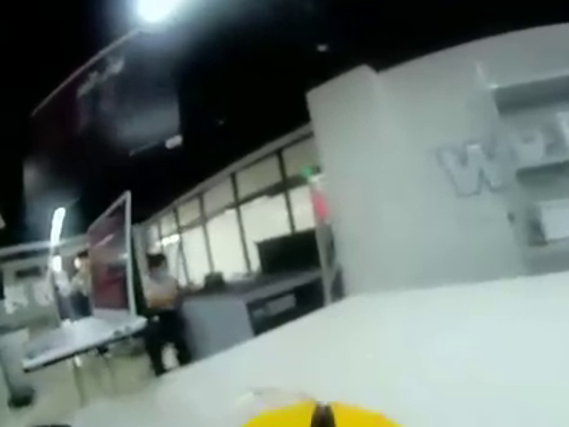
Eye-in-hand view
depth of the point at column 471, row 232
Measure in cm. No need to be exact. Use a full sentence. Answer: The distance from the camera to the point at column 471, row 232 is 219 centimetres.
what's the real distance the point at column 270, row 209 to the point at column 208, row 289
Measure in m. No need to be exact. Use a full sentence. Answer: Measured point to point, the point at column 270, row 209 and the point at column 208, row 289 are 1.76 metres apart.
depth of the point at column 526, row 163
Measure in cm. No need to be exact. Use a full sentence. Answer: The z-distance from the camera to the point at column 526, row 163 is 150 centimetres.
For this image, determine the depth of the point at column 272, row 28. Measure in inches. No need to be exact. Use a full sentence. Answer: The distance from the camera to the point at column 272, row 28 is 90 inches.
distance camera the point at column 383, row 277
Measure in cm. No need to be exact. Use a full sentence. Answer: The camera sees the point at column 383, row 277 at a depth of 263 centimetres.
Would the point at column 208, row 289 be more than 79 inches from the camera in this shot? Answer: yep
